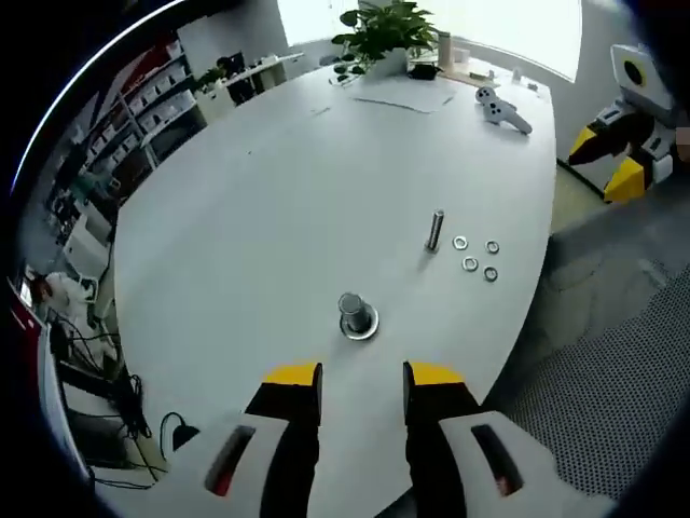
If I'm looking through this camera, how far away is the spot at pixel x=424, y=397, in millimetres? Answer: 72 mm
whats closer to the camera the spot at pixel x=400, y=83 or the spot at pixel x=340, y=165 Answer: the spot at pixel x=340, y=165
The spot at pixel x=453, y=329 closer than the spot at pixel x=246, y=177? Answer: yes
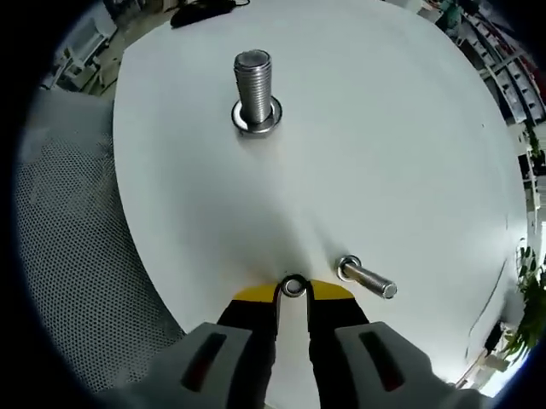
If I'm looking through this camera, how far away is the spot at pixel x=224, y=279, in millimetres? Answer: 118 mm
